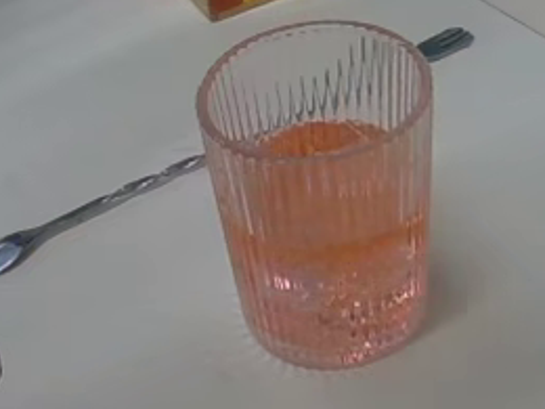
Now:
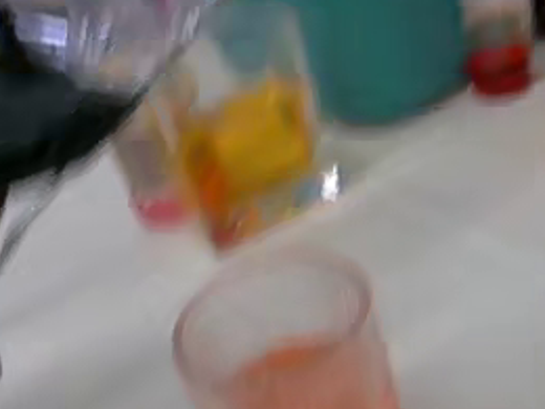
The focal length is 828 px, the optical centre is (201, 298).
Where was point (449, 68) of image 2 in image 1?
out of view
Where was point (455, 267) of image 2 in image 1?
[482, 65]
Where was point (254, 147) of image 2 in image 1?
out of view
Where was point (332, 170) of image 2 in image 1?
out of view
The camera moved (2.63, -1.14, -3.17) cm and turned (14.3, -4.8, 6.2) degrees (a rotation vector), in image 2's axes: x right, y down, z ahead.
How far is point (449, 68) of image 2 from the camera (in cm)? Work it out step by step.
Match in image 1: out of view, so can't triangulate
Depth ≈ 56.3 cm
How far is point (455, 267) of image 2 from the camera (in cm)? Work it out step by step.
Match in image 1: (482, 65)
Lens distortion: small
Corrected for the turn = (482, 65) rotated by (-14.3, 4.8, -6.2) degrees = (532, 242)
Disparity in x = 532 - 455 = 77 px
Pixels from centre = 532 - 201 = 331 px
Depth = (focal length × move right - pixels from centre × move ahead) / disparity = (828 × 2.63 - 331 × (-3.17)) / 77 = (2177.64 - (-1049.27)) / 77 = 3226.91 / 77 = 41.9 cm
